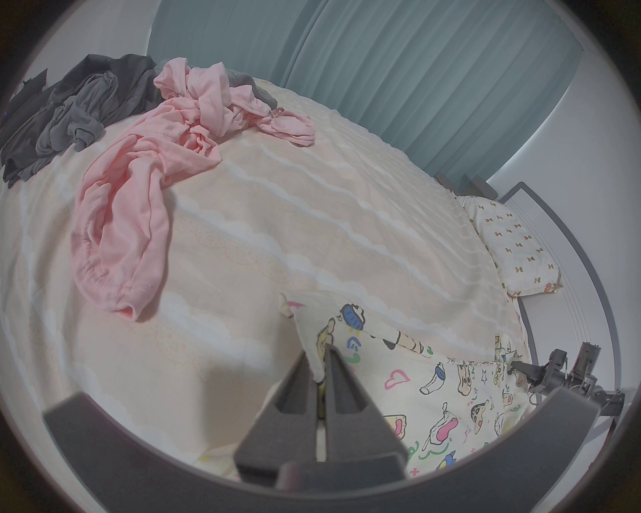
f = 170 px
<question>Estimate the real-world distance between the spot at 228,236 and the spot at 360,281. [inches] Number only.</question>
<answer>4.7</answer>
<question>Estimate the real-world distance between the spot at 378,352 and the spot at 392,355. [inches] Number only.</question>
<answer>0.5</answer>
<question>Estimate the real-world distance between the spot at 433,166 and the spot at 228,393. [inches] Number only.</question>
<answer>63.8</answer>
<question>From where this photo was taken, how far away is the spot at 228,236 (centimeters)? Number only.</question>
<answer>12.8</answer>
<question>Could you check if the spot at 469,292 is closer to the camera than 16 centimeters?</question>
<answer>no</answer>
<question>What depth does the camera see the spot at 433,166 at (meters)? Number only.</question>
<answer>1.123</answer>
